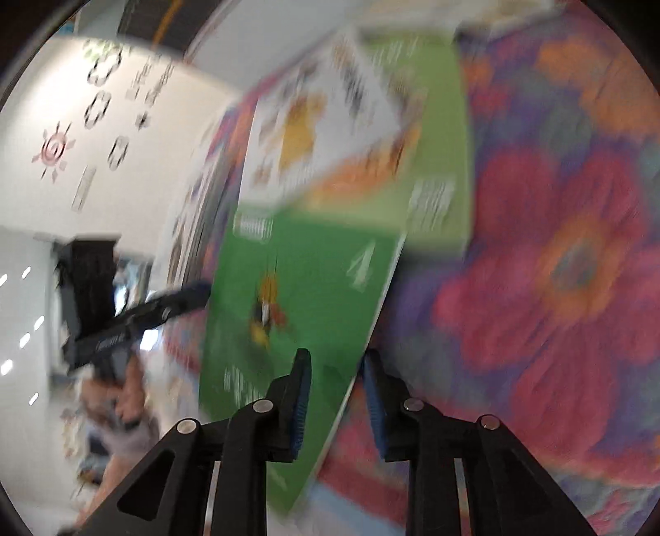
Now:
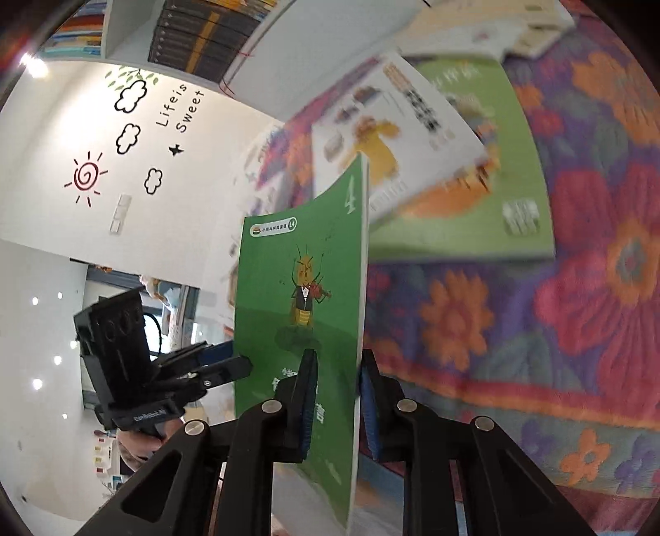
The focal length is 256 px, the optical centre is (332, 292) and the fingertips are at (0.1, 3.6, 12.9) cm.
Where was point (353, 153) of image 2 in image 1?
[281, 134]
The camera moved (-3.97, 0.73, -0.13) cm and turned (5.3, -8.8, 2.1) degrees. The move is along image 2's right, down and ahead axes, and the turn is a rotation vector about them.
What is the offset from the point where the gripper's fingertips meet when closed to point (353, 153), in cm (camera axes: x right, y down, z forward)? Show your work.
Same point in image 1: (281, 134)
Lens distortion: too large to triangulate
Estimated depth: about 21.9 cm
Right of the camera: about 2.0 cm
Down from the camera: about -13.4 cm
From the fingertips = (right, down, depth) - fingertips = (2.0, -13.4, 21.9) - (0.1, 3.6, 12.9) = (1.9, -17.0, 9.0) cm
Between the fingers? no
